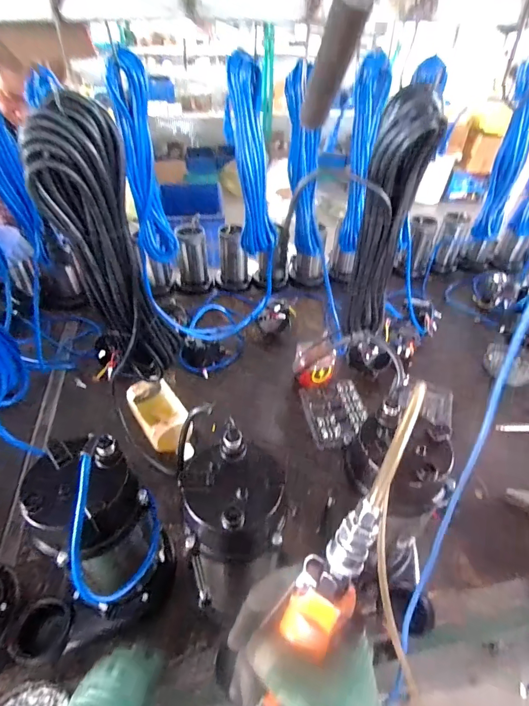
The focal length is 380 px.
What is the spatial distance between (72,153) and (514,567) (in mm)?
893

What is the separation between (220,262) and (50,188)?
88.2 centimetres

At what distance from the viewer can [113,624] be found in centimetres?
52.7

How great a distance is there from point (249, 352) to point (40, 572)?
69.6cm

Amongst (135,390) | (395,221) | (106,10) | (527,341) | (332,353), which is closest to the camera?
(106,10)

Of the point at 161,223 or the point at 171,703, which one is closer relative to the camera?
the point at 171,703

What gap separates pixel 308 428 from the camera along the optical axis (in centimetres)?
87.9

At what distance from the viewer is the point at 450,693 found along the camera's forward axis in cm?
120.6

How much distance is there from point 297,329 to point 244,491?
30.66 inches

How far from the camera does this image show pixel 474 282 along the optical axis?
1242mm

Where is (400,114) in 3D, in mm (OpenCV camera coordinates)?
(136, -239, 379)

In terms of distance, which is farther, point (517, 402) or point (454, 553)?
point (517, 402)

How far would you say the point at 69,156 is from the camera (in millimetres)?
336

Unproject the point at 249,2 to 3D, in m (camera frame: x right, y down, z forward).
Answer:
(-0.013, -0.312, 0.336)

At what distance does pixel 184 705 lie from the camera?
53.8 centimetres

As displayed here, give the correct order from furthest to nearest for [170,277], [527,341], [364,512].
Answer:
[170,277]
[527,341]
[364,512]

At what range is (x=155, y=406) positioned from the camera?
2.947 feet

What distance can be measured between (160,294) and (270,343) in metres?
0.39

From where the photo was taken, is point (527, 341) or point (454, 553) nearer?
point (454, 553)

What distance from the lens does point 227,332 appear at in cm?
105.1

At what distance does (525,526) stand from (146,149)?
0.98m

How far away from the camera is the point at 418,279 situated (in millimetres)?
1320

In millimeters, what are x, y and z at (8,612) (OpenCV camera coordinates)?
(-359, 364, 530)
